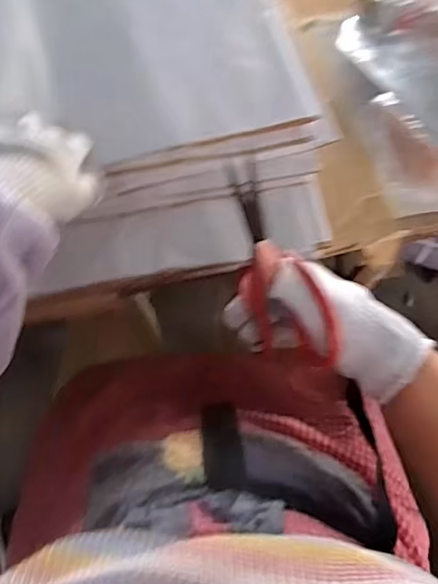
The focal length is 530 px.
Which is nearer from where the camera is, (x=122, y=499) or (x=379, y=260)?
(x=122, y=499)

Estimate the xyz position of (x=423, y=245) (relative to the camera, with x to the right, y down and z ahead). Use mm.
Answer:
(311, -73, 819)

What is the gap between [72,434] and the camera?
22.03 inches

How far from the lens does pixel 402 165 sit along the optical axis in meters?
0.60

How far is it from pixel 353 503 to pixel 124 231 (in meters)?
0.31

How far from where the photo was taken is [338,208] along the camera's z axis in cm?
63.1

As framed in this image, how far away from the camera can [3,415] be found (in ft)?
3.41

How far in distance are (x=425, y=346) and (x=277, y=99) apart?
306 mm

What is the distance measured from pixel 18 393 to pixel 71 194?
777 millimetres

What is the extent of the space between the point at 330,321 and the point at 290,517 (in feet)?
0.41

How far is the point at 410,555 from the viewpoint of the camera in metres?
0.48

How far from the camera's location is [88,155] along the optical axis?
45.1 cm

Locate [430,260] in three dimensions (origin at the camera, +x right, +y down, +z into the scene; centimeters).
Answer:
(32.0, -5.1, 82.0)

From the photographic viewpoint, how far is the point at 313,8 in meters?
0.74

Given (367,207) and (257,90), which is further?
(367,207)

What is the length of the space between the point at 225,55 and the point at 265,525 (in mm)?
457

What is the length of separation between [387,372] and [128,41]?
1.359 feet

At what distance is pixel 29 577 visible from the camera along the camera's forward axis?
271 mm

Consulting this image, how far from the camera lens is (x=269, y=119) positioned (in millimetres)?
546

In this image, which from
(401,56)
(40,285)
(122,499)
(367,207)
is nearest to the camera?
(122,499)

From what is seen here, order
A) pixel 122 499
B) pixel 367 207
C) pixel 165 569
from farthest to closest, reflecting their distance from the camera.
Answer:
pixel 367 207 → pixel 122 499 → pixel 165 569

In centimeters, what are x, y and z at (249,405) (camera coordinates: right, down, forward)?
(3.1, 11.8, 57.6)

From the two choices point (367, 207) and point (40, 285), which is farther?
point (367, 207)
